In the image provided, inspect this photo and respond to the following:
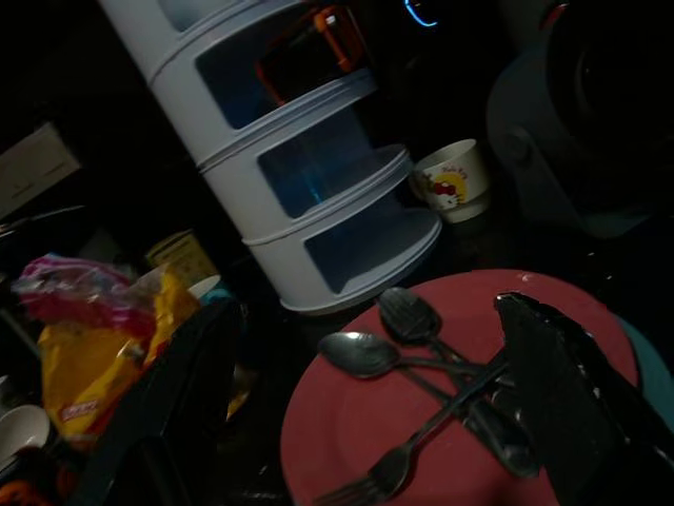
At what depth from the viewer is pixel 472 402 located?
25.0 centimetres

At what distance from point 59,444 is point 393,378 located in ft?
1.003

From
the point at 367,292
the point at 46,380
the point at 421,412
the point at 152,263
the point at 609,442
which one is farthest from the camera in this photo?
the point at 152,263

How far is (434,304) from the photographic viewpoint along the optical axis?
0.355 m

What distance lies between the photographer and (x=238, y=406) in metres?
0.398

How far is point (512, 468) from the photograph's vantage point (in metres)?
0.204

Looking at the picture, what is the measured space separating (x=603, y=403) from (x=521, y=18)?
524mm

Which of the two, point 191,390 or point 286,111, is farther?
point 286,111

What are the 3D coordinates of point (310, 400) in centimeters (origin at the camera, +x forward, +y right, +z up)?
(31.9, -2.2, -11.7)

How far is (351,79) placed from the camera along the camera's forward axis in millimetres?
444

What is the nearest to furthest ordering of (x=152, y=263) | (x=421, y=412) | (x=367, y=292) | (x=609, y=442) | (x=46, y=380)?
(x=609, y=442) < (x=421, y=412) < (x=46, y=380) < (x=367, y=292) < (x=152, y=263)

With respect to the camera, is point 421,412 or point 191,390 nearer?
point 191,390

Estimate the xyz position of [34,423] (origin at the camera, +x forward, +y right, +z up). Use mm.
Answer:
(527, -384, -224)

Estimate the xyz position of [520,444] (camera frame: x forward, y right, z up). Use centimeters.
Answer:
(21.3, 9.2, -10.1)

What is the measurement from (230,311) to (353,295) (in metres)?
0.383

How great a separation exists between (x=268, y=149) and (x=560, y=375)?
0.386 m

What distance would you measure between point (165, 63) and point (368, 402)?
36.2cm

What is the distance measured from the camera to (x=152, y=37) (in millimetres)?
405

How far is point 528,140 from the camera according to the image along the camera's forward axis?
13.80 inches

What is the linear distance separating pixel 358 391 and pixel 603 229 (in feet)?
0.821

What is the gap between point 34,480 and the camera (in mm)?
316

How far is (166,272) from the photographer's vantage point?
0.425m

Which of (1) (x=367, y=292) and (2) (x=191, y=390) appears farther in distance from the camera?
(1) (x=367, y=292)
